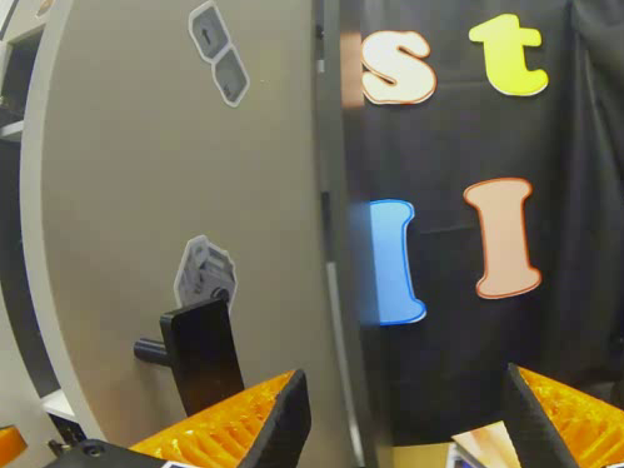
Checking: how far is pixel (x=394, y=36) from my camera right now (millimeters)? 901mm, roughly.
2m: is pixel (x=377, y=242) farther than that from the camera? no
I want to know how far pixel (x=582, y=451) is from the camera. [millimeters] Depth: 71mm.
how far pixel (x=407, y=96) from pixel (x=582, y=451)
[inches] Just about 35.6in.
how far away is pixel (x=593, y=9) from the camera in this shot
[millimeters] Close to 738mm.
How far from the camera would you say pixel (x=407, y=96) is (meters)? I'd estimate 0.855m.
